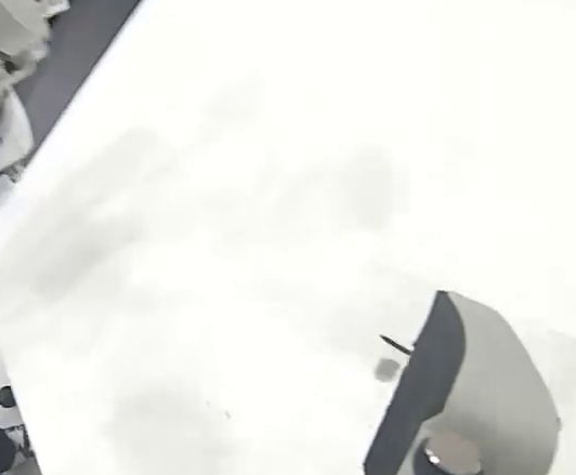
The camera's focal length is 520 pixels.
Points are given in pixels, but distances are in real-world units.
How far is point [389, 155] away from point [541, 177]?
7.9 centimetres
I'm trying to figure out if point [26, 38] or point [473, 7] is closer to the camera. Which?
point [26, 38]
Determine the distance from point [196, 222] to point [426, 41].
18.5 centimetres
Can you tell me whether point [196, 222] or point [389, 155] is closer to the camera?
point [389, 155]
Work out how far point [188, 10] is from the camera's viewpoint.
45.6 centimetres
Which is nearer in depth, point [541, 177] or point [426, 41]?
point [541, 177]
